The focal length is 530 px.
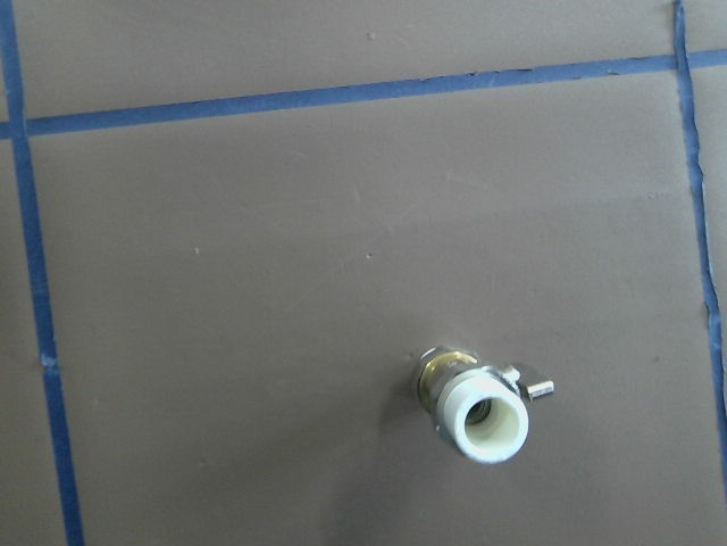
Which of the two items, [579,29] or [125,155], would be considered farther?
[579,29]

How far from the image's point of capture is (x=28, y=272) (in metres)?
0.30

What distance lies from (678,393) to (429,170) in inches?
8.26

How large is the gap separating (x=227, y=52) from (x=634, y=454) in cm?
34.7

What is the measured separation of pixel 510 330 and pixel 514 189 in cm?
8.6

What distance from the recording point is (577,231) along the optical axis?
32.5cm

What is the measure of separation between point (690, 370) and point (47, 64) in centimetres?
42.7

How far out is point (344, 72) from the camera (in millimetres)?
313

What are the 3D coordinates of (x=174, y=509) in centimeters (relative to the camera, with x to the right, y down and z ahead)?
(-11.0, 13.6, 30.7)

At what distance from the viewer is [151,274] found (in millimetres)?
305

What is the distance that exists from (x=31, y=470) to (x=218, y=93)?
0.24 meters

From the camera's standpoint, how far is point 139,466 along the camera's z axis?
30.6 centimetres

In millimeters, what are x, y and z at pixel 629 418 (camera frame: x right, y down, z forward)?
(166, 88, 329)

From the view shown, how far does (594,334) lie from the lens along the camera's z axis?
12.87 inches

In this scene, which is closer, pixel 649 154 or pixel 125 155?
pixel 125 155

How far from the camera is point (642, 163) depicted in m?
0.33

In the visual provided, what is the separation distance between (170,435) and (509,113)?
0.910 feet

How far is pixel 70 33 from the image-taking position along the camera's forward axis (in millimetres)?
300

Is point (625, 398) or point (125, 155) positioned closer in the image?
point (125, 155)

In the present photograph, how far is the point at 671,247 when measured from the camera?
1.084ft

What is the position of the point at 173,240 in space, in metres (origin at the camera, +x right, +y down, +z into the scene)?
(-0.110, -0.021, 0.306)
